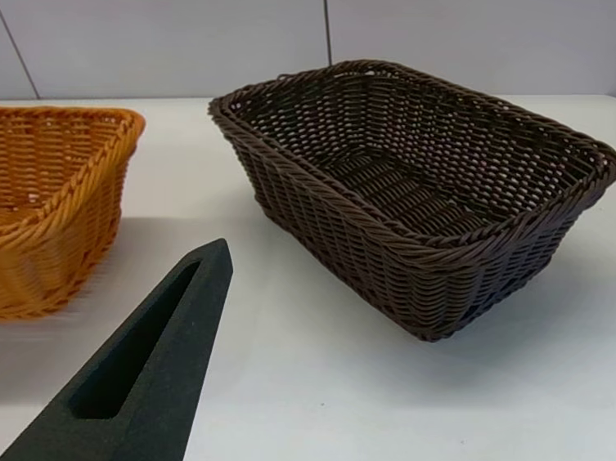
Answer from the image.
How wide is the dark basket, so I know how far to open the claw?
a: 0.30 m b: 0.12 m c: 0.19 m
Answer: c
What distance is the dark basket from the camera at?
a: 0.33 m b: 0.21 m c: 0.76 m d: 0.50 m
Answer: d
